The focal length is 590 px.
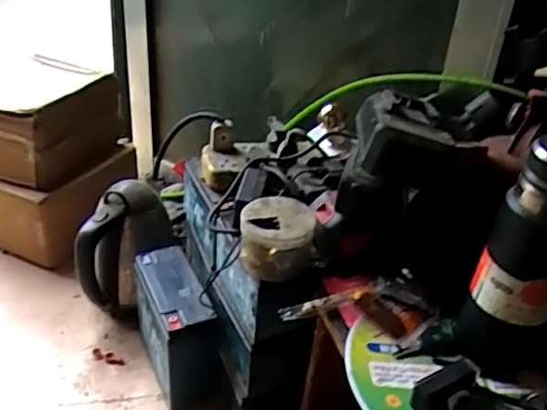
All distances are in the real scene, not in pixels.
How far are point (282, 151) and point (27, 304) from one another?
543 mm

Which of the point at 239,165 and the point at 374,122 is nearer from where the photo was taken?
the point at 374,122

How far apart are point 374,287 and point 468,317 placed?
107 millimetres

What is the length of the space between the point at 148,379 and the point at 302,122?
0.47 m

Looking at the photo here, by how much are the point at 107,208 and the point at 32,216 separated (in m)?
0.20

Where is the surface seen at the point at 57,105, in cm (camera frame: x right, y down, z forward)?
(-36.8, -16.9, 100.4)

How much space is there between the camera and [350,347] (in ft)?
1.95

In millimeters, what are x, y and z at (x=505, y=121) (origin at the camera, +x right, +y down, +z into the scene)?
(306, -110, 777)

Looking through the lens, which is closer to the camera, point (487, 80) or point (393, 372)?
point (393, 372)

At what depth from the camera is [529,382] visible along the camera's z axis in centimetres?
59.7

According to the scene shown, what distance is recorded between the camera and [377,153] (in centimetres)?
61.3

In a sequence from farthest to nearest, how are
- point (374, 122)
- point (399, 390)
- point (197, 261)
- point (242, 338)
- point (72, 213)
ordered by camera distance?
point (72, 213) > point (197, 261) > point (242, 338) > point (374, 122) > point (399, 390)

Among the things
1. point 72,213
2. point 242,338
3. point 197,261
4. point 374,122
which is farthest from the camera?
point 72,213

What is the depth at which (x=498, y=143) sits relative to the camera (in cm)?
76.5

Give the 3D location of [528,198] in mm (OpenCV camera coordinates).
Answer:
(225, -5, 519)

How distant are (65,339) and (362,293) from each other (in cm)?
55.4

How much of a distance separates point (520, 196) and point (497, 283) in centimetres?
8.6

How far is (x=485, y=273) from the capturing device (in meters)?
0.56

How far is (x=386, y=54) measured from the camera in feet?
3.78

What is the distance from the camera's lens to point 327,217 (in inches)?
27.86

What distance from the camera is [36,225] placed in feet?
3.45

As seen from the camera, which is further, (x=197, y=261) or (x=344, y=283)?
(x=197, y=261)

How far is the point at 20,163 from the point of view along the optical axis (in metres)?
1.03
